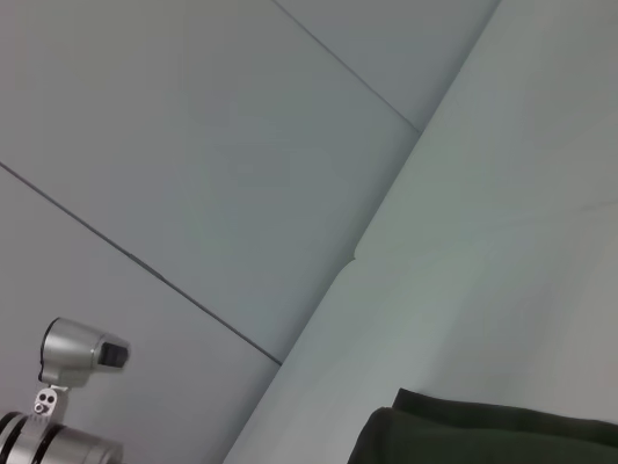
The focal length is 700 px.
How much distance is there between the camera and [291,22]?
3.087 ft

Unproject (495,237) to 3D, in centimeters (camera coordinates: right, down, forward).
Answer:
(16.4, 0.5, 61.6)

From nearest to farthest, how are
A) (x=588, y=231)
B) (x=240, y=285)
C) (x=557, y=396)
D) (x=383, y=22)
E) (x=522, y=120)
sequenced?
(x=557, y=396), (x=588, y=231), (x=522, y=120), (x=240, y=285), (x=383, y=22)

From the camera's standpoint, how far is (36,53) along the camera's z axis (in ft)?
2.648

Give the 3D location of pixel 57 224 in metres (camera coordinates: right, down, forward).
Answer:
(-0.280, -0.009, 0.790)

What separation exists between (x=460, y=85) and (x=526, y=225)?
16.98 inches

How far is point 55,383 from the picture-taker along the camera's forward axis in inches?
20.66

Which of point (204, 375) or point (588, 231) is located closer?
point (588, 231)

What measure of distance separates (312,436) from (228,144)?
0.388 meters

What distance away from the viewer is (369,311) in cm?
73.7

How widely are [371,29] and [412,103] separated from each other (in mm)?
118

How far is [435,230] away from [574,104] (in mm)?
181

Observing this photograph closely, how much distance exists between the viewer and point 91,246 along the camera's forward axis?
0.801 metres

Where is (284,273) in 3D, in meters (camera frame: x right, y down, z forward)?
(-0.031, 0.052, 0.886)

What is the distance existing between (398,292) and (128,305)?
1.026 ft

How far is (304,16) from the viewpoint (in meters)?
0.948

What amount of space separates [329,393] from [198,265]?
248mm

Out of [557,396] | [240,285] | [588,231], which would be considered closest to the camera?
[557,396]

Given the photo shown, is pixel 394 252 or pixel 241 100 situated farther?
pixel 241 100

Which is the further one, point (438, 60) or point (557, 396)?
point (438, 60)

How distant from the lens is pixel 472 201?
0.702 m

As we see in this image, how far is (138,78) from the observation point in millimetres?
850

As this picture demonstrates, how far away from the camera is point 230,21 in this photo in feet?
2.974
